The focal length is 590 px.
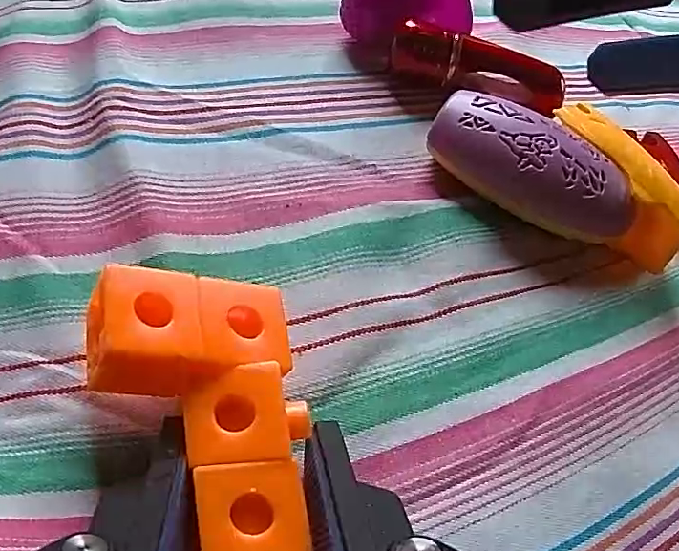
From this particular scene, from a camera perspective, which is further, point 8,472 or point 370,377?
point 370,377

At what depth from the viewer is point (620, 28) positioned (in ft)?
1.062

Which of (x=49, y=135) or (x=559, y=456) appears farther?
(x=49, y=135)

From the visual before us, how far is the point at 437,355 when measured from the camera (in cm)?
14.8

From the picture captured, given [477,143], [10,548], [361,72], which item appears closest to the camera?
[10,548]

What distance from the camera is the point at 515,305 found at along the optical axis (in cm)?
16.4

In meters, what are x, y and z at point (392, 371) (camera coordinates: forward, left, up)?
(0.142, -0.013, -0.023)

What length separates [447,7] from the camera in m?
0.219

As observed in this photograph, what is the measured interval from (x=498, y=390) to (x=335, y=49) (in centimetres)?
15.5

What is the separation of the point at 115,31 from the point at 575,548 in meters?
0.232

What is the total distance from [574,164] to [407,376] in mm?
88

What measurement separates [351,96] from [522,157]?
71mm

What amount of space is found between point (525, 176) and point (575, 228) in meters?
0.022

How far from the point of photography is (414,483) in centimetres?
12.4

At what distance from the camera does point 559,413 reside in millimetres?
144

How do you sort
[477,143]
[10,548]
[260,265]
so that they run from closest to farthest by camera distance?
[10,548] → [260,265] → [477,143]

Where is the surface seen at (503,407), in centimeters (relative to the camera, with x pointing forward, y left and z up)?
(14.2, -4.2, -3.3)

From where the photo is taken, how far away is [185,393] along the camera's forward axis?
0.106 metres

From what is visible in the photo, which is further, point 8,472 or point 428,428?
point 428,428

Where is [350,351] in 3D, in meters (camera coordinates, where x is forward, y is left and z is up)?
(0.143, -0.003, -0.019)

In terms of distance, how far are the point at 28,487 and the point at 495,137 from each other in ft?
0.527

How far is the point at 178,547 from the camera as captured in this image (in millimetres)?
83

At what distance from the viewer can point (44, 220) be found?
0.145 meters
